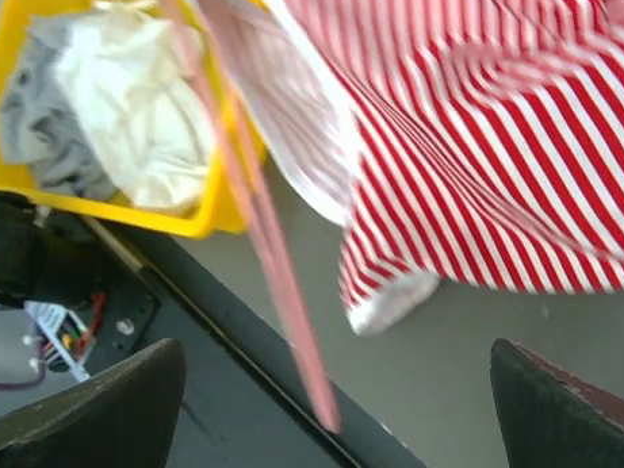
Is the white cloth at column 121, row 76 under 44 mm across? Write 1 for yes and 0 for no.

0

To be at the striped fabric at column 569, row 111, must the white cloth at column 121, row 76 go farther from the camera or closer to it?

closer

In camera-relative terms, what left/right, up/down and forward/back movement carries the white cloth at column 121, row 76 to the position of the grey cloth at column 39, row 131? Measure in millimetres. Count right and up and forward as positive.

(-113, -29, 69)

